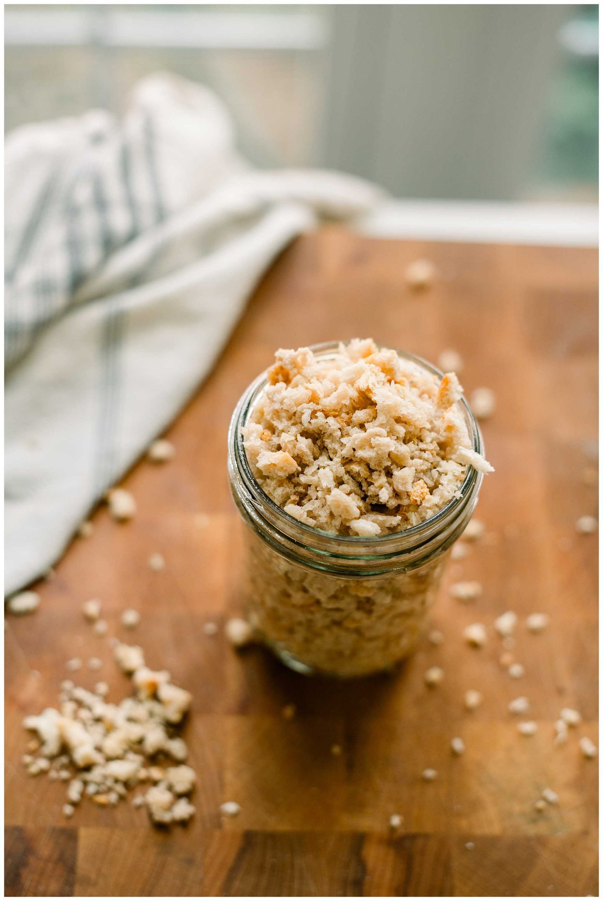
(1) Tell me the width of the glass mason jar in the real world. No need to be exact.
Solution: 9 cm
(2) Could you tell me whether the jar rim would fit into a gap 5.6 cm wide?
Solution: No
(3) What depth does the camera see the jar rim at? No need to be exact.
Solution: 35 cm
